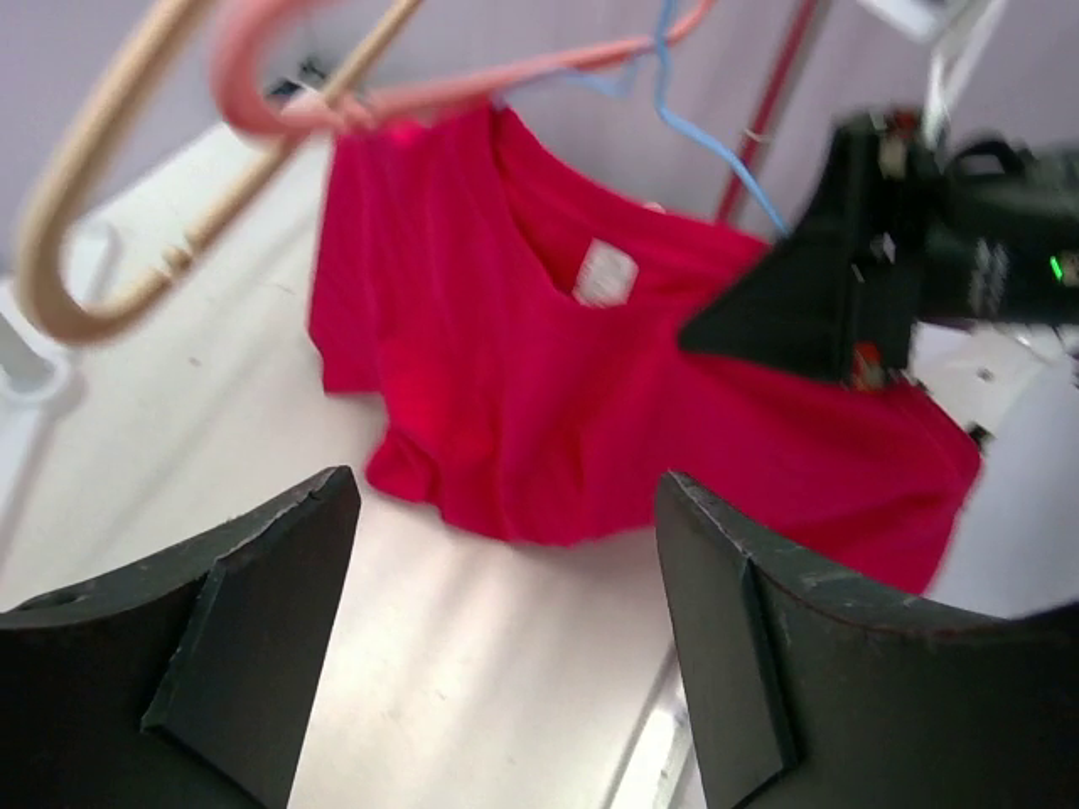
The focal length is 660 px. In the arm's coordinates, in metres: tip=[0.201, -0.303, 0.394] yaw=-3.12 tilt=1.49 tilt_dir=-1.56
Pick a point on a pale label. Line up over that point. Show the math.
Pale label: at (602, 272)
Going straight down, the gripper lands at: (479, 739)
Gap right in the image ~ 0.051 m
Gap up in the image ~ 0.180 m
Image right, in the arm's axes = (cos(yaw), sin(yaw)) = (cos(-3.12), sin(-3.12)) = (-1.000, -0.022)
Image up, in the arm's axes = (-sin(yaw), cos(yaw)) = (0.022, -1.000)
Move = gap right * image right + gap up * image up = 0.051 * (-1.000, -0.022) + 0.180 * (0.022, -1.000) = (-0.047, -0.181) m
Target = tip + move = (0.201, -0.303) + (-0.047, -0.181) = (0.154, -0.484) m
Length of the move = sqrt((-0.047)**2 + (-0.181)**2) = 0.187 m
Lined up to begin with (within 0.02 m)? 0.187 >= 0.02, so no
